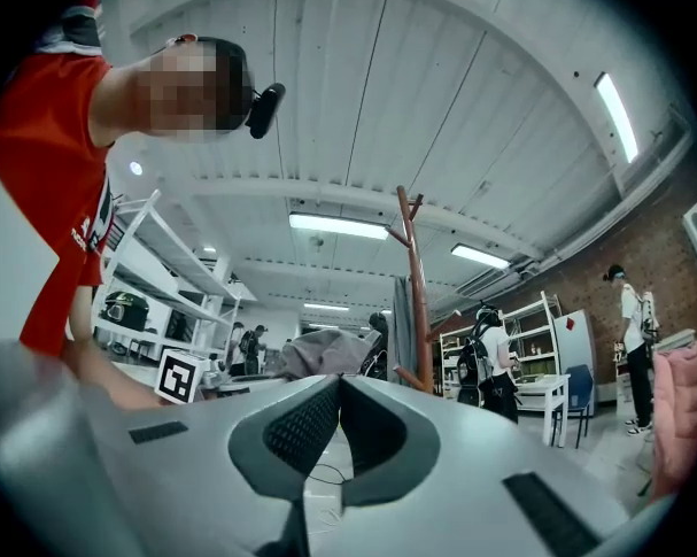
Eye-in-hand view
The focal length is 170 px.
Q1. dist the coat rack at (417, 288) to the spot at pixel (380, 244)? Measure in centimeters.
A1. 225.6 cm.

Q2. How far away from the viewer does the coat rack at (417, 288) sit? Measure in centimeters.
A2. 41.9 cm.

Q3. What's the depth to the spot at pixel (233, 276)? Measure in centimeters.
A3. 376.5 cm.

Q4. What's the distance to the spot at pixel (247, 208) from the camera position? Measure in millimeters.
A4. 1988 mm.

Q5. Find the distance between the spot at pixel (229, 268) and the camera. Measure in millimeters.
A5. 2634 mm.

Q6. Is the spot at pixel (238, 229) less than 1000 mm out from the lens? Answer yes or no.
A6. No.

